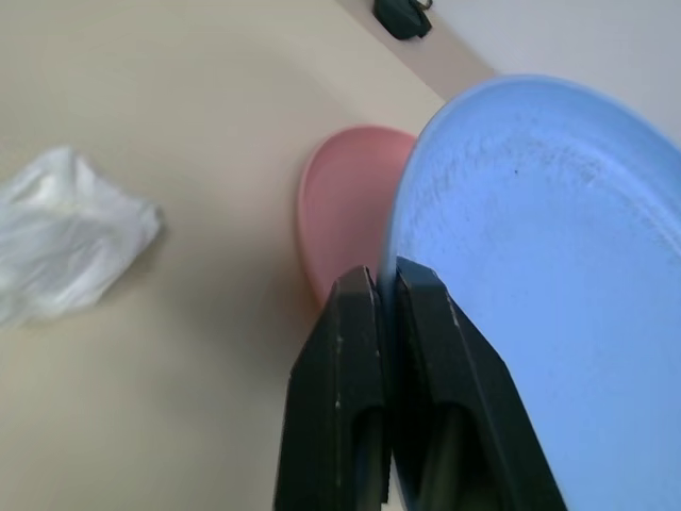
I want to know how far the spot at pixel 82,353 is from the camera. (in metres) 0.152 m.
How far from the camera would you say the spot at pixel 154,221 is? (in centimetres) 18.6 cm.
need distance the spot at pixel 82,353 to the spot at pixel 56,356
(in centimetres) 0.8 cm.
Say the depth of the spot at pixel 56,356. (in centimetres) 14.8 cm.
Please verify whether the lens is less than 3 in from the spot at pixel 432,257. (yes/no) No.
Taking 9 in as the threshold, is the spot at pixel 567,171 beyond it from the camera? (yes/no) No.
